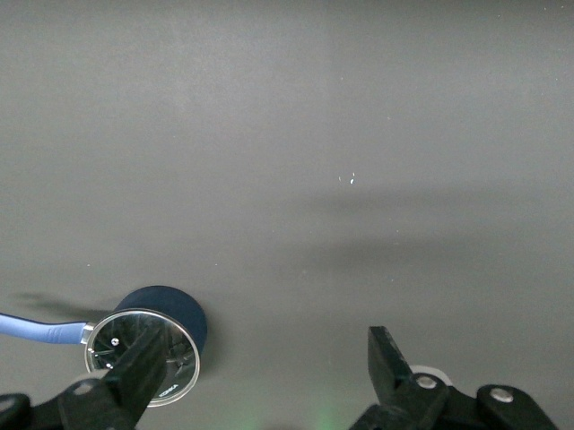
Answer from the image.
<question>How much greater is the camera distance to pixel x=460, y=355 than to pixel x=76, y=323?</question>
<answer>about 9.3cm</answer>
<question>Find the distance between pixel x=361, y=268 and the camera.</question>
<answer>about 57.1cm</answer>
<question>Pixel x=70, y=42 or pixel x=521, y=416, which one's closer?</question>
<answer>pixel x=521, y=416</answer>
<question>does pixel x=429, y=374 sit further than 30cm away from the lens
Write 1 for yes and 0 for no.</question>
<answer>0</answer>
